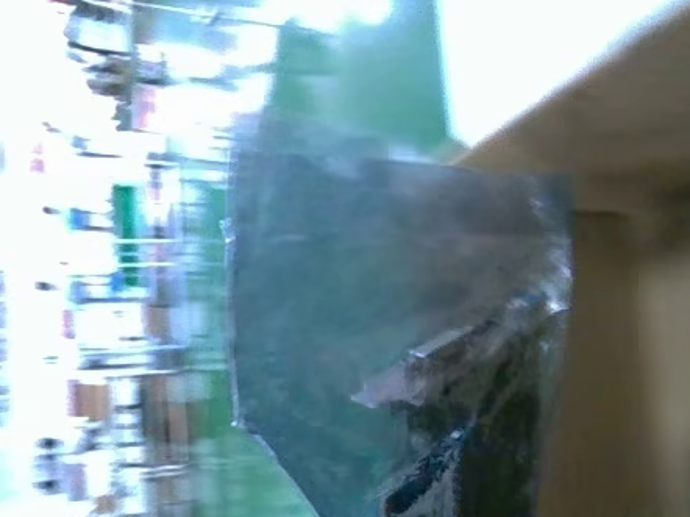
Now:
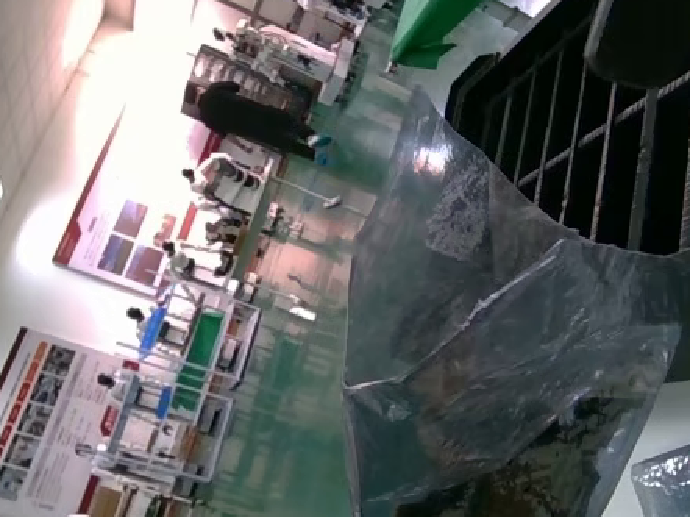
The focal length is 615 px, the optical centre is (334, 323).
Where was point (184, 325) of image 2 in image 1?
[106, 206]
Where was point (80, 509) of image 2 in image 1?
[71, 413]
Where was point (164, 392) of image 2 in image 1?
[112, 279]
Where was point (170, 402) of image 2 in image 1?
[121, 286]
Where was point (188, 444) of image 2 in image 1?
[155, 321]
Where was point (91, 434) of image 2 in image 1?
[54, 343]
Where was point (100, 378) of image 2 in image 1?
[38, 286]
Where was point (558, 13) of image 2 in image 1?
out of view
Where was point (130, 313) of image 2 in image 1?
[45, 210]
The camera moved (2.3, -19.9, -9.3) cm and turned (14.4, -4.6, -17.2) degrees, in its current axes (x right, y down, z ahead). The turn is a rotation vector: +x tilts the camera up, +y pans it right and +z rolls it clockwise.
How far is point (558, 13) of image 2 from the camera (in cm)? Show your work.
Match in image 1: out of view, so can't triangulate
Depth by eye ≈ 55.0 cm
